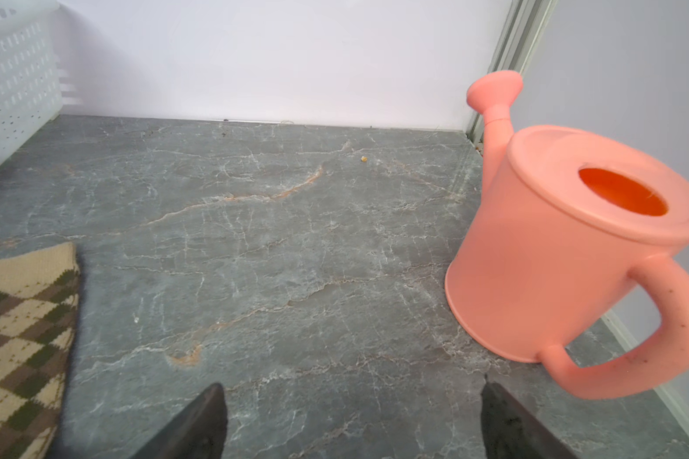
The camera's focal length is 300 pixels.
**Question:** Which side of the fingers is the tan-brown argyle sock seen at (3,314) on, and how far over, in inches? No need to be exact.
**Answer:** left by 9 in

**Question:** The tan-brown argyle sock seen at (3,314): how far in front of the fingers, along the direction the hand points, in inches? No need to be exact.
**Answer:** approx. 3 in

